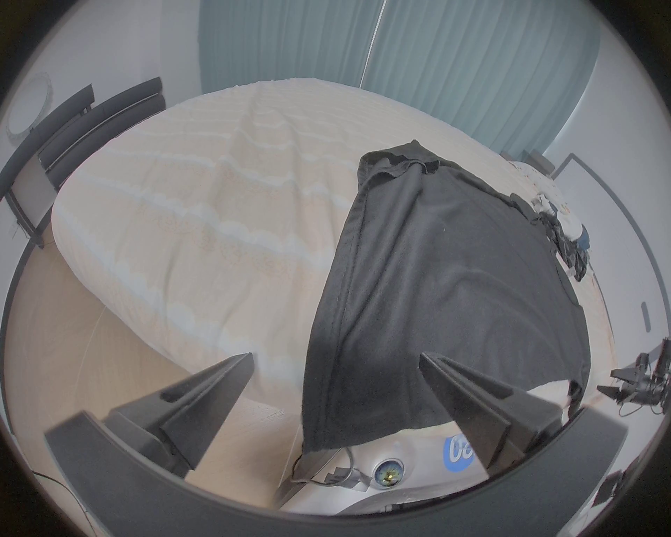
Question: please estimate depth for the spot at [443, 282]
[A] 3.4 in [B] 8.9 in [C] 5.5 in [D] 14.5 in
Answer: [C] 5.5 in

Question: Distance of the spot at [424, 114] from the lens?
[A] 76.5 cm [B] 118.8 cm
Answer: [A] 76.5 cm

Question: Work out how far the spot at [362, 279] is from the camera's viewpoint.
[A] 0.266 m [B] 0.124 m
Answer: [B] 0.124 m

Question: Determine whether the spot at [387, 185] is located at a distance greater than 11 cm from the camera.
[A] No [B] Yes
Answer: [B] Yes

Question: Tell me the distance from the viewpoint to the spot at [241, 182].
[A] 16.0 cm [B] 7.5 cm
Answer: [A] 16.0 cm

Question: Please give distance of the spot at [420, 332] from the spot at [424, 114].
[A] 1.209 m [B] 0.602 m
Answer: [A] 1.209 m

